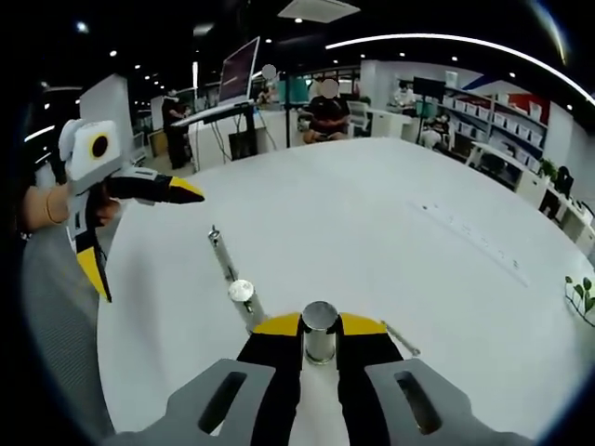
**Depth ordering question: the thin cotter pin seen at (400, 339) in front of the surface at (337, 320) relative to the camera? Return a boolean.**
False

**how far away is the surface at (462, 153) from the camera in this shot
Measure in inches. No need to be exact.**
I'd estimate 132 in.

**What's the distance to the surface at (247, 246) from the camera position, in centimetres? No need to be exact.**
Looks like 26 cm.

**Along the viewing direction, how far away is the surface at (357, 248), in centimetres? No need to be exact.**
It's 25 cm away.

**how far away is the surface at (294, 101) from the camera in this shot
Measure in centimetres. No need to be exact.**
That's 151 cm.

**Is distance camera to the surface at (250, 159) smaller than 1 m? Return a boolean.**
True

